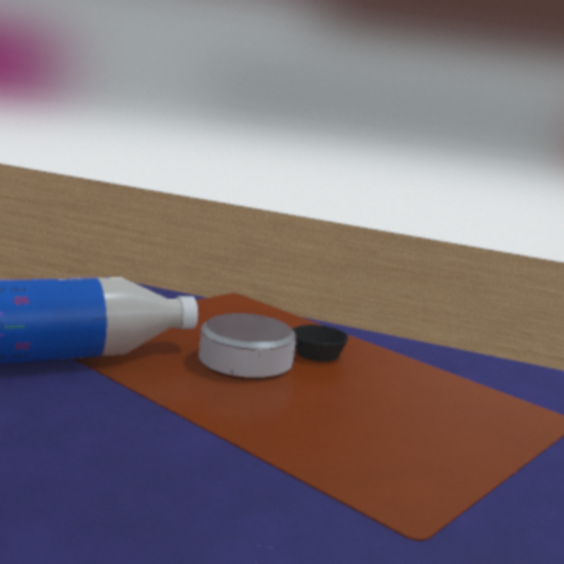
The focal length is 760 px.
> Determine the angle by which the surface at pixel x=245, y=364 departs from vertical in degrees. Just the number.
0
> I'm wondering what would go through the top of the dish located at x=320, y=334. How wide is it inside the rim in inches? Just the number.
2.1
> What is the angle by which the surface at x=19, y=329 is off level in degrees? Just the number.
83
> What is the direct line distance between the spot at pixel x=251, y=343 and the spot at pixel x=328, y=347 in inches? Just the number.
3.6
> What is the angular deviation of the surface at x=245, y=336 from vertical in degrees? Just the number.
88
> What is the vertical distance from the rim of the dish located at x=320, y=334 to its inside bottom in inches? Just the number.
0.6
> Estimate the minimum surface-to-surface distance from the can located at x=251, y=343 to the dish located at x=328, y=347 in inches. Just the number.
0.4
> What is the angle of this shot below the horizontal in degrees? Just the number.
16
